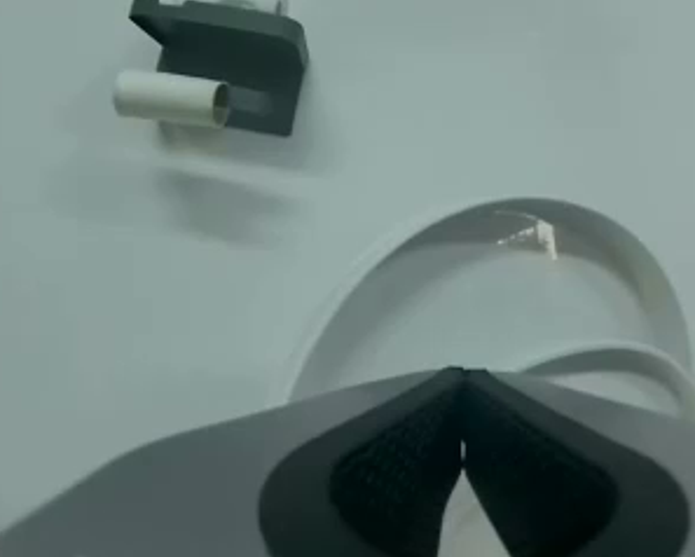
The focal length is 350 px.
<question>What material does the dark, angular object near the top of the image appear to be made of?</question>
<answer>It appears to be made of plastic.</answer>
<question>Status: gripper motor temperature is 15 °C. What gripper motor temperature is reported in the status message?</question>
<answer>The reported gripper motor temperature is 15 °C.</answer>
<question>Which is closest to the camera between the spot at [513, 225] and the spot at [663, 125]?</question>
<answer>the spot at [513, 225]</answer>
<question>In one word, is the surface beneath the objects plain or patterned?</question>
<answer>Plain</answer>
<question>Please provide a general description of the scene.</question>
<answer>The view looks down past a gripper with two dark, textured fingertips at the bottom of the image. Beyond it are a pale, round, shallow dish with another curved rim inside it and, toward the upper left, a dark angular object with a light cylindrical part. The whole image has a muted greenish tint.</answer>
